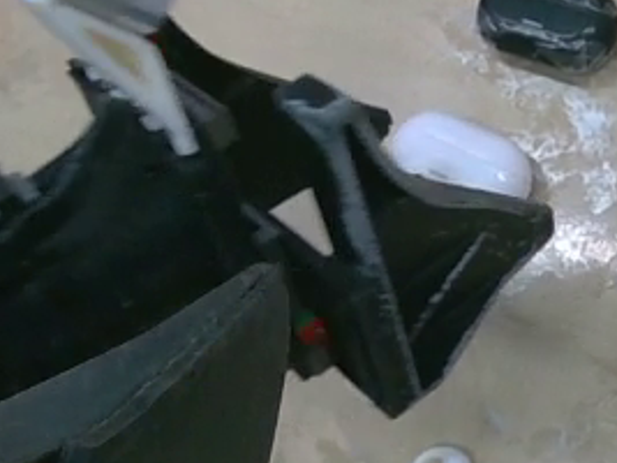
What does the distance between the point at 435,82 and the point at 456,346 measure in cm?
18.2

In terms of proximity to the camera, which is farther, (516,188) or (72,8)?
(516,188)

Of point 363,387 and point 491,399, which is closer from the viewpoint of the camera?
point 363,387

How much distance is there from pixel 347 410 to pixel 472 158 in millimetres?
120

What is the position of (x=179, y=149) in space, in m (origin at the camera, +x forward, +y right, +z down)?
(0.227, -0.030, -0.020)

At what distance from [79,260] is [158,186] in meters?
0.025

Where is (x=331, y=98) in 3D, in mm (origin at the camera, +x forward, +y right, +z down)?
(205, 5, -30)

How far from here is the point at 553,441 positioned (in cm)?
34.7

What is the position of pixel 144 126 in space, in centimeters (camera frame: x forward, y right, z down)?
(23.4, -4.0, -2.6)

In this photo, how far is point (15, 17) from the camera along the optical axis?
0.586 m

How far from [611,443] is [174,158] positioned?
0.672 ft

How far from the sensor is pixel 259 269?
143 millimetres

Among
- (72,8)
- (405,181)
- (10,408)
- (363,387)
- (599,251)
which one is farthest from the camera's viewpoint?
(599,251)

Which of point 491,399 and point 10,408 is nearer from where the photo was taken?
point 10,408

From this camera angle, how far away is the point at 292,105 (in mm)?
207

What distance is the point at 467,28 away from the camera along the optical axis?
41.6cm

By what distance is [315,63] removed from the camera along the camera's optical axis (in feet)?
1.501

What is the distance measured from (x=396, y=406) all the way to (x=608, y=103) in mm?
185

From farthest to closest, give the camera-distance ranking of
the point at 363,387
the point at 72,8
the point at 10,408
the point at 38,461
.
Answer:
the point at 363,387 > the point at 72,8 > the point at 10,408 > the point at 38,461

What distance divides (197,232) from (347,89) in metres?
0.220

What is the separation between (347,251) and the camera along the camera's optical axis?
231 millimetres

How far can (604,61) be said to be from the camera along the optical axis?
1.231 feet

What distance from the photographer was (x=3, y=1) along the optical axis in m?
0.596
